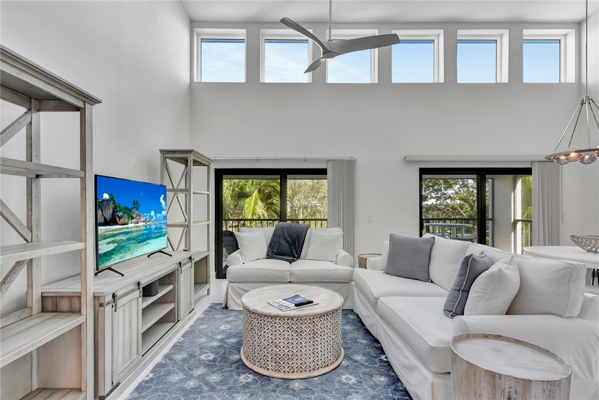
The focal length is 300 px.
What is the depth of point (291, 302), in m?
2.230
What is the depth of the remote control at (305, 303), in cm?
222.4
